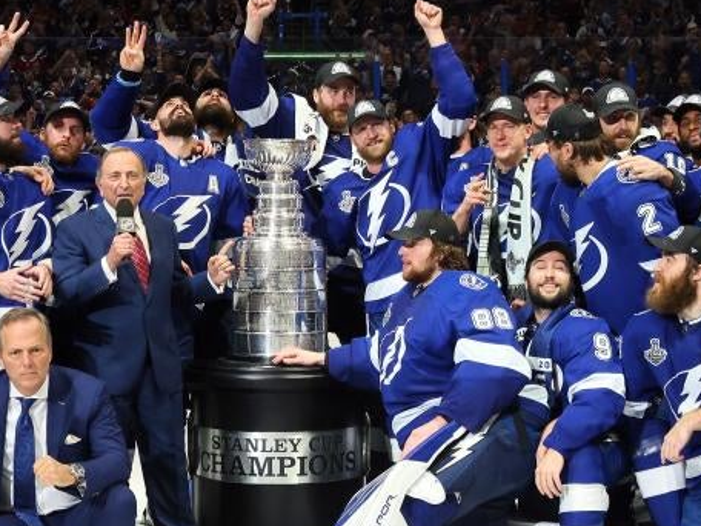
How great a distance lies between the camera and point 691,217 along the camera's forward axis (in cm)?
747

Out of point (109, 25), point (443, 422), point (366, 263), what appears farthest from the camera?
point (109, 25)

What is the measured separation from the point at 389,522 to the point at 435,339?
716 millimetres

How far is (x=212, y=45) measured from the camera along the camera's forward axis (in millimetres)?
17022

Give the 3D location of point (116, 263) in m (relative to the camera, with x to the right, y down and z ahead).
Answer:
(-0.83, 0.00, 6.55)

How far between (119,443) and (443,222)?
4.73 feet

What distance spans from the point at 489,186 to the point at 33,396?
2323mm

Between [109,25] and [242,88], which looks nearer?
[242,88]

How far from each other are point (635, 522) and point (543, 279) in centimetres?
104

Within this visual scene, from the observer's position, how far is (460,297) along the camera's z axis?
21.2 ft

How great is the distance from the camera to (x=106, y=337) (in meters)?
6.80

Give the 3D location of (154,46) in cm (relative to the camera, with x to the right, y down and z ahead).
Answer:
(-191, -210, 1801)

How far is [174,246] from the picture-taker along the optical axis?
6.93 m

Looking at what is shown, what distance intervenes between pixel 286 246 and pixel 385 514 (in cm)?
135

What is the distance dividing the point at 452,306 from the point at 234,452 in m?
1.06

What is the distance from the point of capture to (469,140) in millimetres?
8757

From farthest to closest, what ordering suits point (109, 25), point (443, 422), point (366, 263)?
point (109, 25), point (366, 263), point (443, 422)

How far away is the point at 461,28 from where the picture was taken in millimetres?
22958

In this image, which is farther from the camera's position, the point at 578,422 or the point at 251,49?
the point at 251,49

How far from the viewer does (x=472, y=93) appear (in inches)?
309

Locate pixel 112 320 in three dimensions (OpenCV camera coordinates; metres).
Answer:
(-0.87, 0.21, 6.80)

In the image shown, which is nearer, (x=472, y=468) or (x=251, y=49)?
(x=472, y=468)

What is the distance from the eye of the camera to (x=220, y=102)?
26.7 ft
